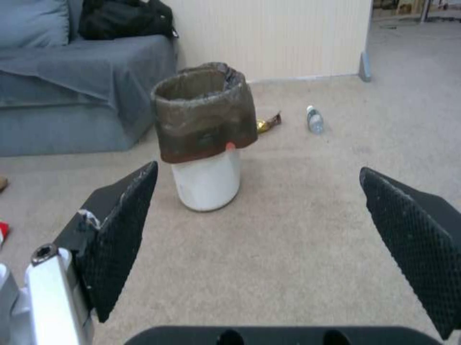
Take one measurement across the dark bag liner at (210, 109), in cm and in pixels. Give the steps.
Actual size ≈ 25.5 cm
Edges: (155, 120), (253, 102)
Size in pixels = √((253 − 155)² + (120 − 102)²) = 100 px
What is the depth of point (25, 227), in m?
0.72
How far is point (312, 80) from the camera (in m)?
1.43
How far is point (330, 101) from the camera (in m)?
1.15
